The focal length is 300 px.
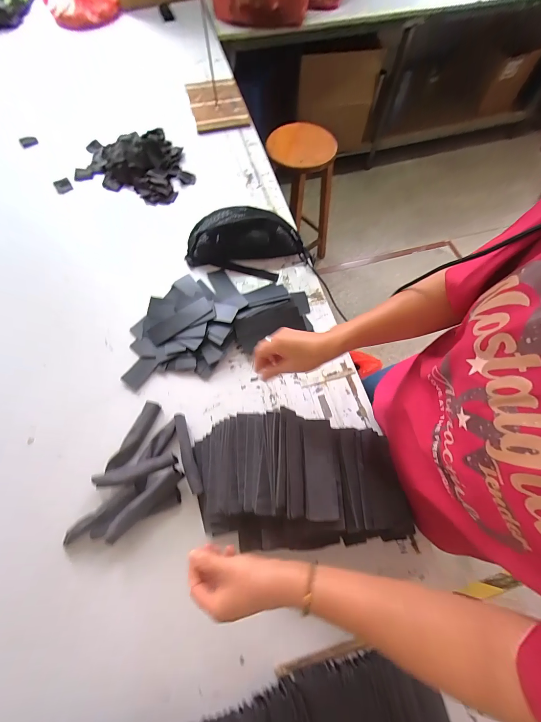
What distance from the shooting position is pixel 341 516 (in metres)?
0.45

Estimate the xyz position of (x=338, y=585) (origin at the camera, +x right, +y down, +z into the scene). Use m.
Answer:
(0.076, 0.251, 0.334)

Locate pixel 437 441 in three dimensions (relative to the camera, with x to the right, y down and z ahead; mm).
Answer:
(190, 91, 339)

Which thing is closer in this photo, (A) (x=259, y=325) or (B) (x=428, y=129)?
(A) (x=259, y=325)

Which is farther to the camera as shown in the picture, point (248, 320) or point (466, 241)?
point (466, 241)

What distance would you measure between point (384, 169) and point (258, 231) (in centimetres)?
179.5

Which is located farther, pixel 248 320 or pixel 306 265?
pixel 306 265

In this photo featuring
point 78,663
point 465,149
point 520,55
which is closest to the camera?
point 78,663

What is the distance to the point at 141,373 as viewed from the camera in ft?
2.11

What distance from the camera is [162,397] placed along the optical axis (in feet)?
2.03

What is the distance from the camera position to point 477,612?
29.3cm

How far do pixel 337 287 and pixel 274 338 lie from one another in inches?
52.85

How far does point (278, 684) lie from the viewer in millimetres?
449

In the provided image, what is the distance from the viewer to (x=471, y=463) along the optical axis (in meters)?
0.27

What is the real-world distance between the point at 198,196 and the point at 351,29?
1286 millimetres

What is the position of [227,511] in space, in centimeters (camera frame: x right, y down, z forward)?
(-6.9, 24.3, 48.2)

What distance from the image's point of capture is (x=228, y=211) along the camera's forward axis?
76.7 centimetres

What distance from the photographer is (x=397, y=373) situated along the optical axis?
0.54 m

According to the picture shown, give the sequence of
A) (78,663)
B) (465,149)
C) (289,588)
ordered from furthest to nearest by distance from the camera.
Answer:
(465,149) → (78,663) → (289,588)

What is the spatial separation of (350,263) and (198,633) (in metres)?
1.75

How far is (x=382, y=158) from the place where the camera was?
2.03m

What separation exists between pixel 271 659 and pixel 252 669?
3.1 centimetres

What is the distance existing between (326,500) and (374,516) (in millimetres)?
81
